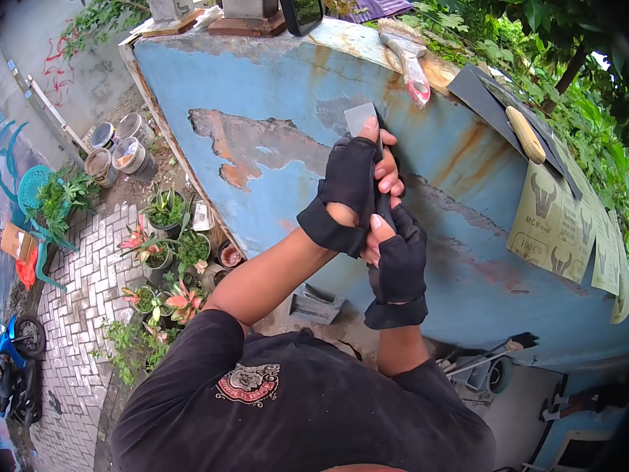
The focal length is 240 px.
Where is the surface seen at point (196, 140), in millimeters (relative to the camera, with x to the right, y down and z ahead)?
(-245, -201, 437)

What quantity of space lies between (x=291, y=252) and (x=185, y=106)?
0.331 metres

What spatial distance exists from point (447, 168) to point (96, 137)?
3.069 metres

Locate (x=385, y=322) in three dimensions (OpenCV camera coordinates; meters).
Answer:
(0.093, 0.113, 0.294)

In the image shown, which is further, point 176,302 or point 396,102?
point 176,302

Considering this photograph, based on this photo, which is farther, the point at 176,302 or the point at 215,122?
the point at 176,302

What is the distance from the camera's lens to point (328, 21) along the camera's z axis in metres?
0.226

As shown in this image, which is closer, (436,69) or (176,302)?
(436,69)

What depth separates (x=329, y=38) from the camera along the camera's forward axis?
204 mm

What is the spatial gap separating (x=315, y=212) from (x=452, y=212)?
0.252 meters

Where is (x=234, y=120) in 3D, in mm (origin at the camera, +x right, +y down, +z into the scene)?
(-133, -196, 363)

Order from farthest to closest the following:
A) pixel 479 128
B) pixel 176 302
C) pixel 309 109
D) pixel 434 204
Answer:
pixel 176 302 > pixel 434 204 > pixel 309 109 > pixel 479 128

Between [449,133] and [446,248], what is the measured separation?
288mm

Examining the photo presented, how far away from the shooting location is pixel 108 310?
4.639 feet

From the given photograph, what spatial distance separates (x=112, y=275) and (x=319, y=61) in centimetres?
230.9

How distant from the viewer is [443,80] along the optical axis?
0.206 m

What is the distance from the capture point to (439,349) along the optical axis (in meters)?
1.533

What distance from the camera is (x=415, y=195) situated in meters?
0.363

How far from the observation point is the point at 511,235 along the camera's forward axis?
0.239 m

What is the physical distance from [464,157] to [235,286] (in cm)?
36.4

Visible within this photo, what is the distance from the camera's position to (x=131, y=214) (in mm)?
1792

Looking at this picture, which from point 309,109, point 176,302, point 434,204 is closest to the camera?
point 309,109

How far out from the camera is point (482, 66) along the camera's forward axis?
1.330ft
